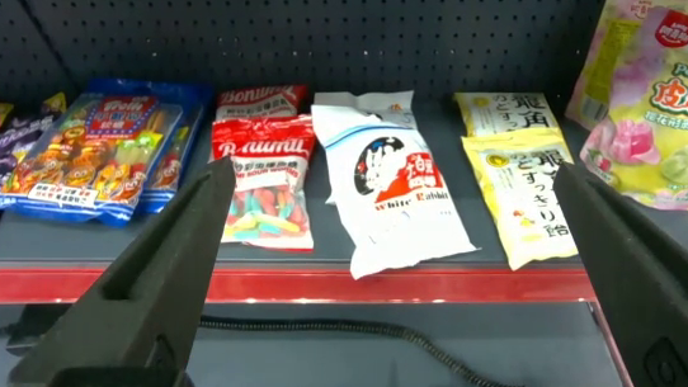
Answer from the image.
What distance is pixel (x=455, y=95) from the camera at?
Around 21.6 inches

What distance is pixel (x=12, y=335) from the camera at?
Around 28.4 inches

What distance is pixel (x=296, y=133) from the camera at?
Around 18.6 inches

